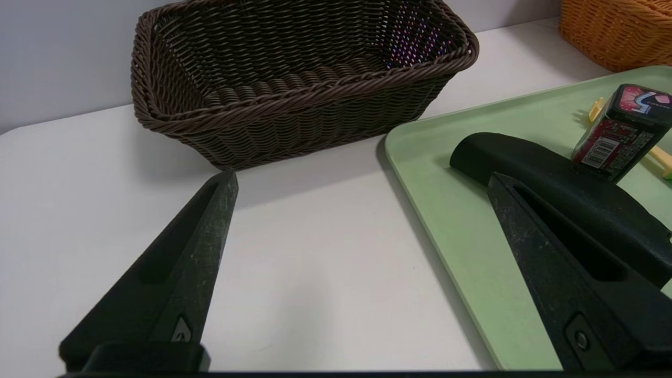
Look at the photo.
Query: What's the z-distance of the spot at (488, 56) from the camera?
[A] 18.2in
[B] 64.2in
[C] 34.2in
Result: A
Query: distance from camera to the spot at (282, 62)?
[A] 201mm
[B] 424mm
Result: B
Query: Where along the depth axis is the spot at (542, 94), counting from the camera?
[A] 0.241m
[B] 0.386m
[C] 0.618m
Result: B
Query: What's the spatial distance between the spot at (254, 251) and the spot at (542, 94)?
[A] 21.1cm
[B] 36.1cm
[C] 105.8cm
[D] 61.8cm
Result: B
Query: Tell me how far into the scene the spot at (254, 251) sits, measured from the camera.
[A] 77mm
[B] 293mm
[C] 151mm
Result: B
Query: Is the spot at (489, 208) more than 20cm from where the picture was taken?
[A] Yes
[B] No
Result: A
